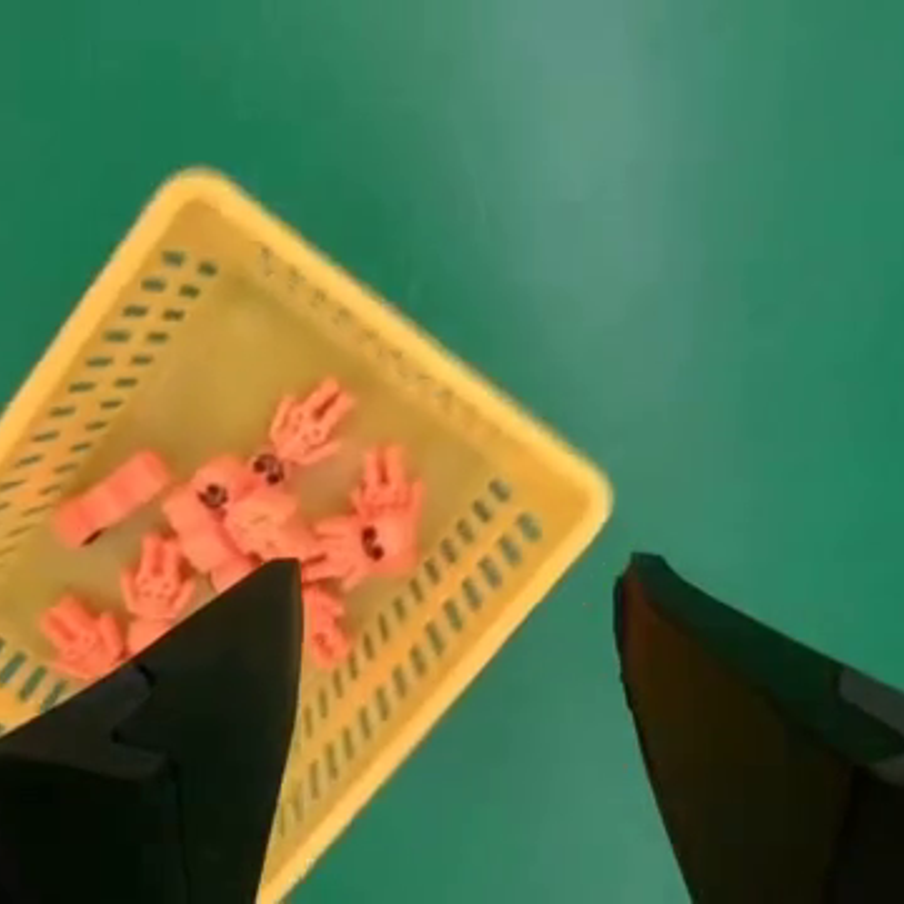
From the camera's point of view, which way should the gripper move to reach the orange skeleton figurine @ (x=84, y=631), right or left?

left

Which half of the photo should I crop off to remove the orange skeleton figurine, left or right?

left

